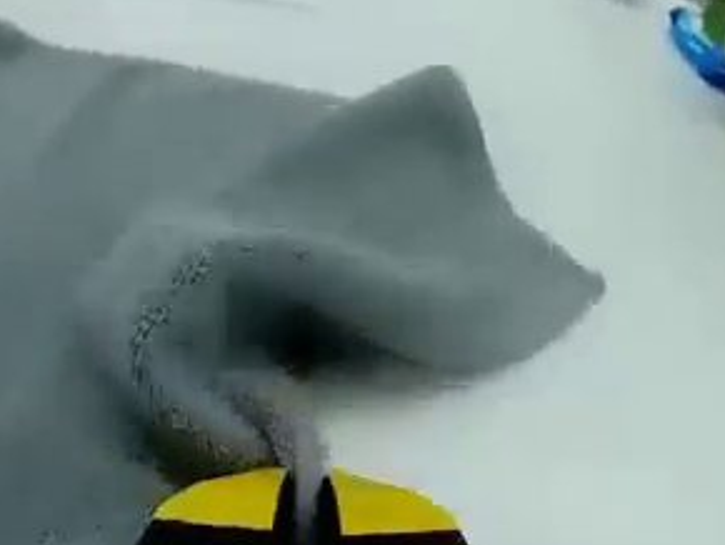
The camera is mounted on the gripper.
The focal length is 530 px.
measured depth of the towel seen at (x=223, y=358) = 15 centimeters
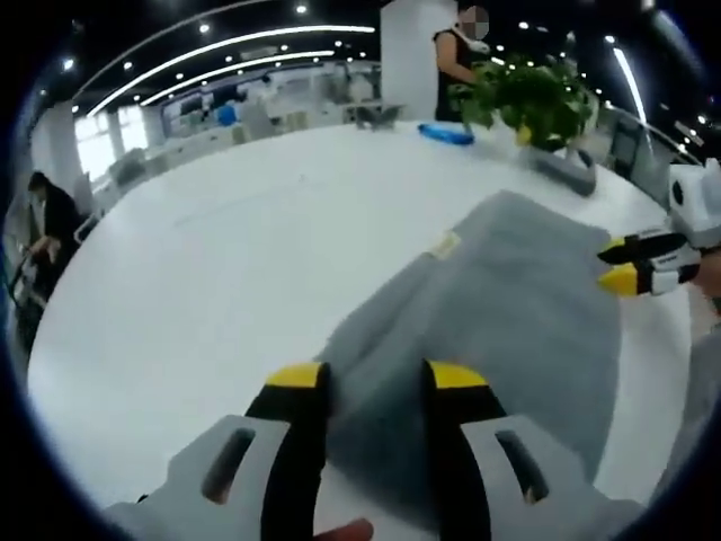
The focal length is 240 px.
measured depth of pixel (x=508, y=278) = 18 centimeters
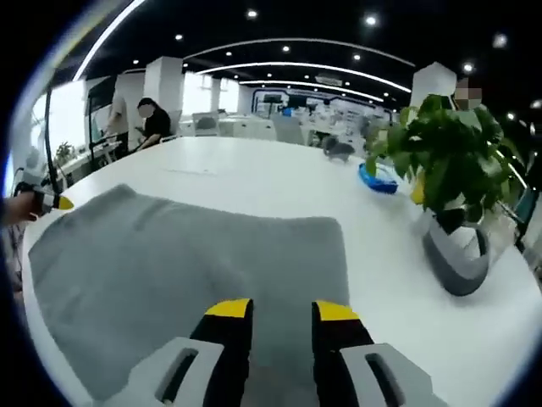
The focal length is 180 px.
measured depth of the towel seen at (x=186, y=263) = 19 centimeters
